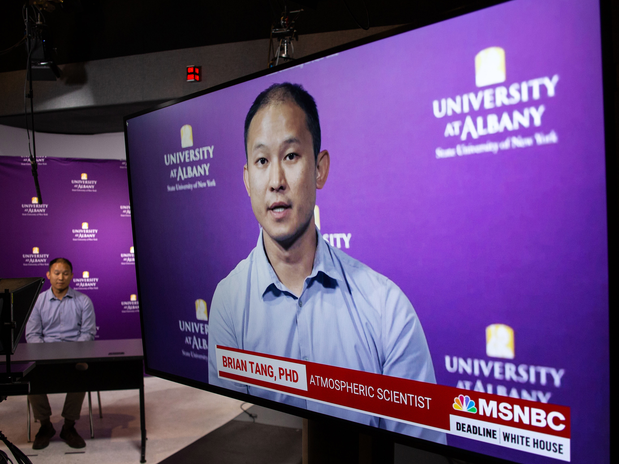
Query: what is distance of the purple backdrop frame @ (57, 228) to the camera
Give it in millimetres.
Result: 4524 mm
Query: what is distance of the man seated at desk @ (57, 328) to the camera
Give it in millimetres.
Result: 3584 mm
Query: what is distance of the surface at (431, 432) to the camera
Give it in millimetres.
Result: 1105 mm
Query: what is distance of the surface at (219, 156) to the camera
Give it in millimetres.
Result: 1372 mm
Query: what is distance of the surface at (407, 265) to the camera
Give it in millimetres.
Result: 1121 mm
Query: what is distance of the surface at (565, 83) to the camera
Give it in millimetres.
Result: 953 mm
